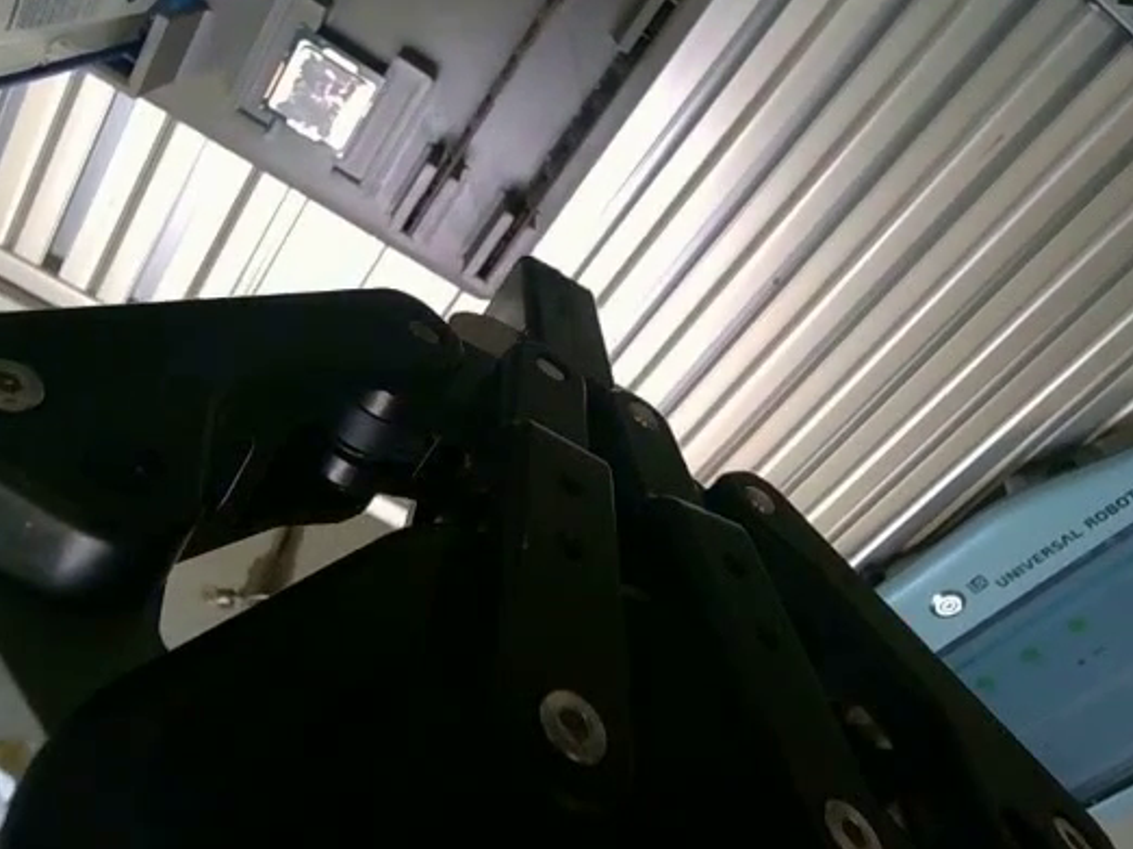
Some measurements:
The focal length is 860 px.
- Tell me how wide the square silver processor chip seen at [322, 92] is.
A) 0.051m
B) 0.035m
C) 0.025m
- B)
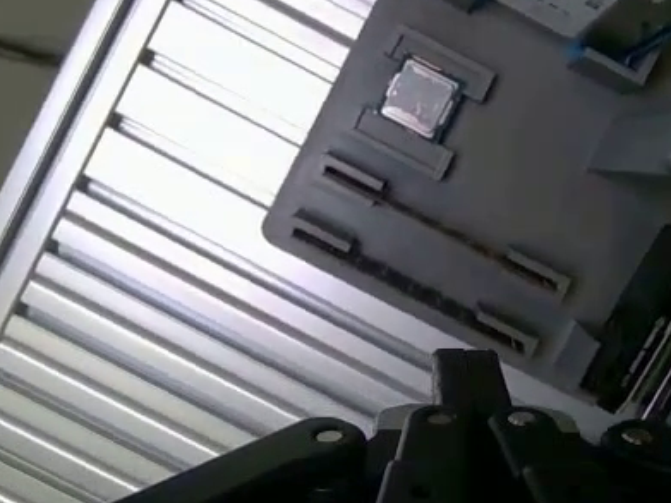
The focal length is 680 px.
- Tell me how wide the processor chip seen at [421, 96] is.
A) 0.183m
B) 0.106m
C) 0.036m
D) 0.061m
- C)
